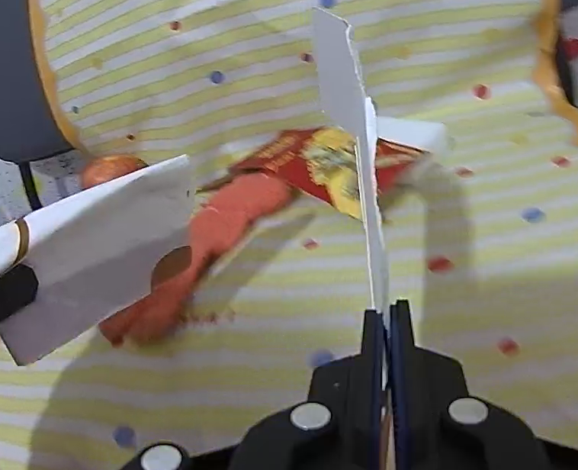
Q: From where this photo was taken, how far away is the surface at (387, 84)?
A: That's 45.7 centimeters.
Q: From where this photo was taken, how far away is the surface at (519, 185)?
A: That's 32.3 centimeters.
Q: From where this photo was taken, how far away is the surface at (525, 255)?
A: That's 26.6 centimeters.
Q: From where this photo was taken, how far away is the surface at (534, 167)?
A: That's 33.4 centimeters.
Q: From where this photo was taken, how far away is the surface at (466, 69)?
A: That's 43.3 centimeters.
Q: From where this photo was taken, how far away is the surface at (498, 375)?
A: That's 21.2 centimeters.
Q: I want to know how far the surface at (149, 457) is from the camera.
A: 7.1 centimeters from the camera.
